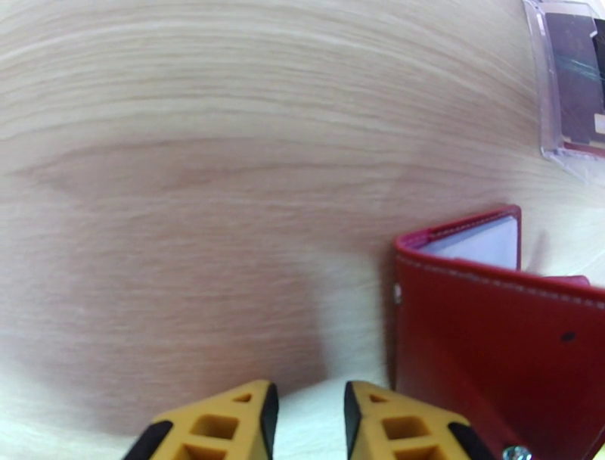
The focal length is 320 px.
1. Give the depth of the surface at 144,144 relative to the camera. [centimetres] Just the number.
6.8
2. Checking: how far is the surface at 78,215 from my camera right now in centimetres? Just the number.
6.4
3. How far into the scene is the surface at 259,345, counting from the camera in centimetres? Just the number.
8.8
